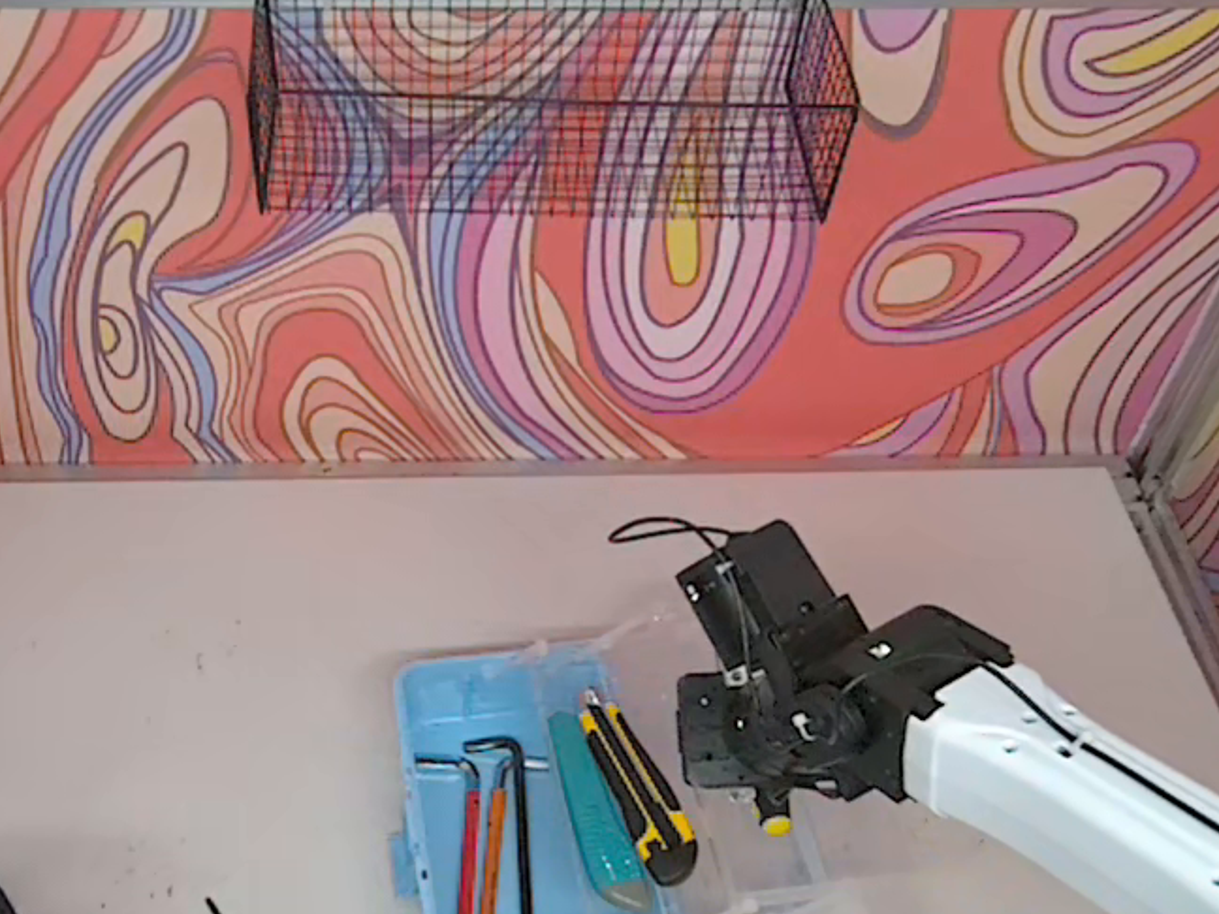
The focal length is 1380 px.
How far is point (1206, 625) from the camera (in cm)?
119.6
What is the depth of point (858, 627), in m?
0.68
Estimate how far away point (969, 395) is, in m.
1.24
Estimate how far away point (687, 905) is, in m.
0.90
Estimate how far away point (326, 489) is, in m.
1.27
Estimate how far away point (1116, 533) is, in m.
1.22
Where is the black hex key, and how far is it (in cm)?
(527, 867), 97.6 cm
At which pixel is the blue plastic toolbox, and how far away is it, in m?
(544, 860), 0.995 m
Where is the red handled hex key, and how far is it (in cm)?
(469, 830), 100.9 cm
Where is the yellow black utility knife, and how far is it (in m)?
(664, 832), 0.900 m
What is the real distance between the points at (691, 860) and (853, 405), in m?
0.53
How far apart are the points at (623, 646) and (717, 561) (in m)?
0.30
